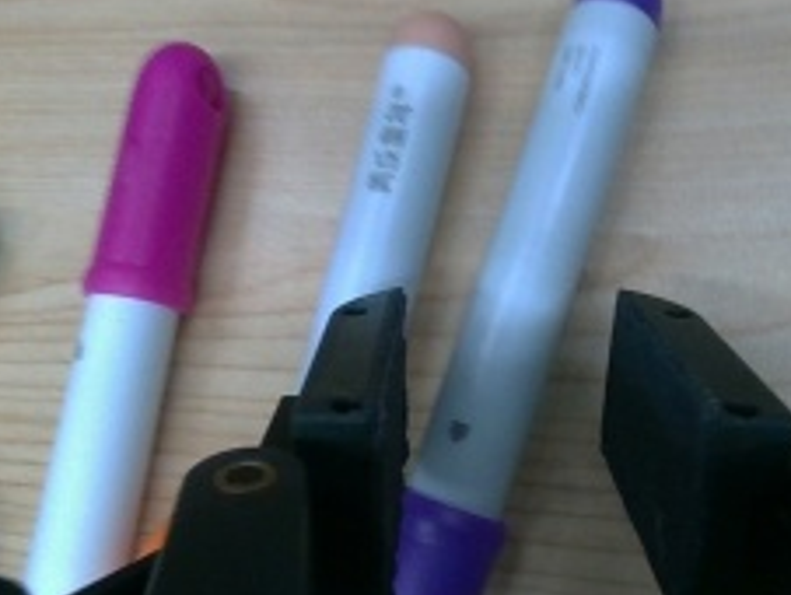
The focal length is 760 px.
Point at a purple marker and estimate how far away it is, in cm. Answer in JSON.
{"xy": [533, 253], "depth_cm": 11.2}
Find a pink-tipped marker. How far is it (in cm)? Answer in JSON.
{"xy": [383, 166], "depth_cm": 11.8}
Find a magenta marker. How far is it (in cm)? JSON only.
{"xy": [138, 253], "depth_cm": 12.3}
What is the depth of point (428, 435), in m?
0.109
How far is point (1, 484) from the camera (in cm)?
13.5
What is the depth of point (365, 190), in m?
0.118
